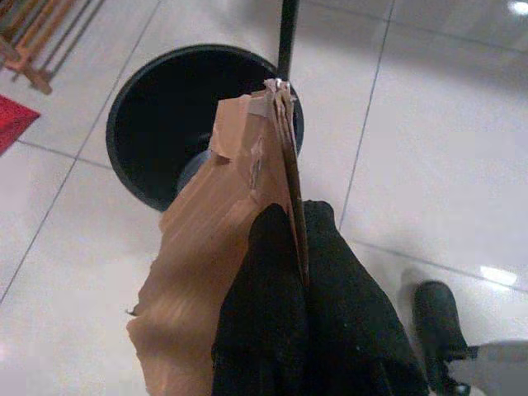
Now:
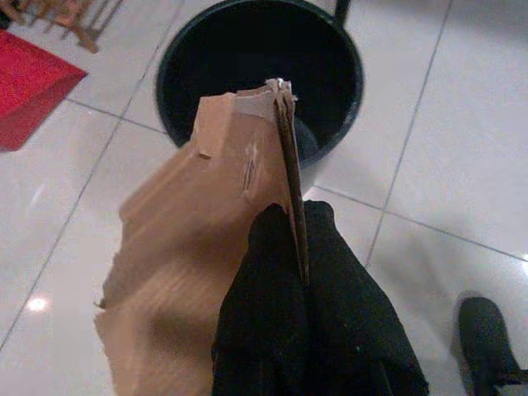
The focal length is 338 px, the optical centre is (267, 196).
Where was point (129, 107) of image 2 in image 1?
[84, 147]
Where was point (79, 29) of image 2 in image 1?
[31, 71]
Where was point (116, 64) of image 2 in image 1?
[71, 105]
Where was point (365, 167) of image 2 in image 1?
[317, 196]
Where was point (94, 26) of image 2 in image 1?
[47, 68]
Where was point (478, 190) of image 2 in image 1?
[421, 212]
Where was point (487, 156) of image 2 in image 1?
[426, 180]
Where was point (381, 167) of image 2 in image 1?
[332, 195]
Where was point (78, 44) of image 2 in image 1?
[30, 86]
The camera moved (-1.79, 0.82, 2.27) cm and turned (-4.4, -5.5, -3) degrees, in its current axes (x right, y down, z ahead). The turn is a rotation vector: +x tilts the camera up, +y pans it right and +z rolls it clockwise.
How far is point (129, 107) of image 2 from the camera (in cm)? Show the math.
Match in image 1: (84, 147)
Lens distortion: small
Without the rotation = (84, 147) rotated by (4.4, 5.5, 3) degrees = (125, 115)
Parallax in y = 115 − 107 = 8 px, too small to triangulate
Depth ≈ 66.4 cm
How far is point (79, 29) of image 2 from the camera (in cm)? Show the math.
Match in image 1: (31, 71)
Lens distortion: small
Without the rotation = (31, 71) rotated by (4.4, 5.5, 3) degrees = (77, 38)
Parallax in y = 38 − 29 = 9 px, too small to triangulate
Depth ≈ 66.3 cm
